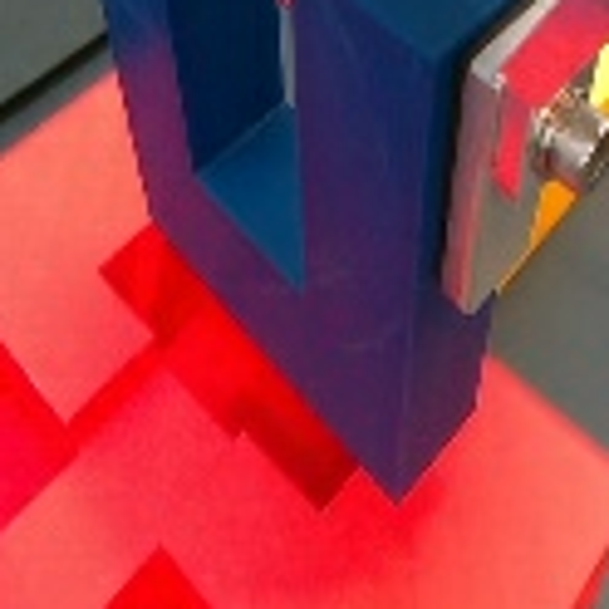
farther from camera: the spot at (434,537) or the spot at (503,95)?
The spot at (434,537)
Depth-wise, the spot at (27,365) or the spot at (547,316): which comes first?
The spot at (27,365)
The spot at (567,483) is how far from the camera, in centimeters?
20.8cm
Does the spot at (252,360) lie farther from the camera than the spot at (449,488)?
Yes
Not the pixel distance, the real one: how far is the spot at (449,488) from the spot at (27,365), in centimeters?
13.2cm
